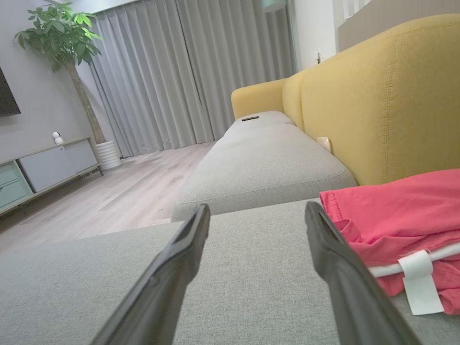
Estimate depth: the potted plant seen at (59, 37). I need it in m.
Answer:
2.568 m.
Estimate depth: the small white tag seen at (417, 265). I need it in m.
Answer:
0.208 m.
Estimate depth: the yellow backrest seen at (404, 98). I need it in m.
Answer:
0.509 m.
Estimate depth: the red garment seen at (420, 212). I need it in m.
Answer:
0.243 m.
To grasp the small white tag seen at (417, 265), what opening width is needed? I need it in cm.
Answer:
2.5 cm.
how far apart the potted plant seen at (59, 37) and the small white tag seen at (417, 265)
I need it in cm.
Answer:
381.0 cm.
